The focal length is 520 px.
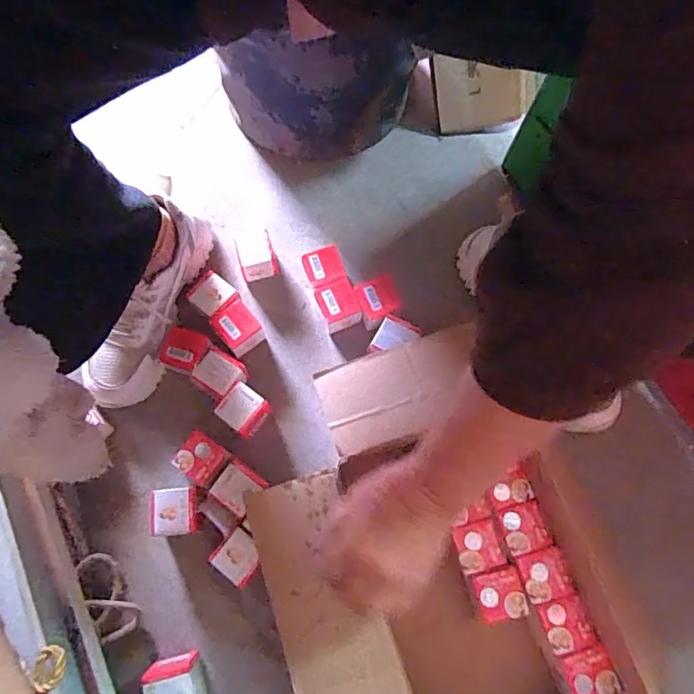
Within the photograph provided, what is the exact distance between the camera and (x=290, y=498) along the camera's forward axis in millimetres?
454

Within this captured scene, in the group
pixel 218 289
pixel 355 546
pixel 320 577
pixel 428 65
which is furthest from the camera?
pixel 428 65

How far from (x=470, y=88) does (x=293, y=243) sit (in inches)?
11.51

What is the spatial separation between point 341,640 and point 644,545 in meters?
0.309

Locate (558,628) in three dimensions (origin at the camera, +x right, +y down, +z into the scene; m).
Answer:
(0.186, 0.250, 0.477)

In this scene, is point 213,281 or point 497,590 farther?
point 213,281

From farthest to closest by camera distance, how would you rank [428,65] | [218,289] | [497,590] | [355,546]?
[428,65] > [218,289] > [497,590] > [355,546]

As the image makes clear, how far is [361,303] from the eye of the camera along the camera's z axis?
0.566 meters

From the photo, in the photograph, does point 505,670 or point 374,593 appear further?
point 505,670

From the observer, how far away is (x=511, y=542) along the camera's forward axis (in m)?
0.498

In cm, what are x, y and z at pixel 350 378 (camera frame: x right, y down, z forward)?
(0.2, 3.0, 50.2)

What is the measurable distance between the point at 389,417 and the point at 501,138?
15.96 inches

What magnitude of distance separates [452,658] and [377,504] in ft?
0.808

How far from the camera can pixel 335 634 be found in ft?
1.417

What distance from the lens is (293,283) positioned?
620 mm

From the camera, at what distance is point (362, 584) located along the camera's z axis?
376 mm

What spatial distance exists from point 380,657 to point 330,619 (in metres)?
0.048

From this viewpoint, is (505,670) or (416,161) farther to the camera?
(416,161)

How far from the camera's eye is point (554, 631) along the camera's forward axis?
0.478 meters

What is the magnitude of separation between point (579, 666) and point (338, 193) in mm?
552

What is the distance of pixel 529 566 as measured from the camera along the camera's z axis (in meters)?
0.492

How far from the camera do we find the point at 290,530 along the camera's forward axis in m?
0.451

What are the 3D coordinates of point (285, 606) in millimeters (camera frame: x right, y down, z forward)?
(-53, 220, 441)
